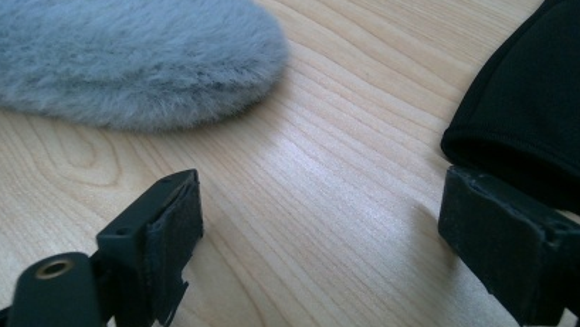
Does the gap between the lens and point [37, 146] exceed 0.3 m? No.
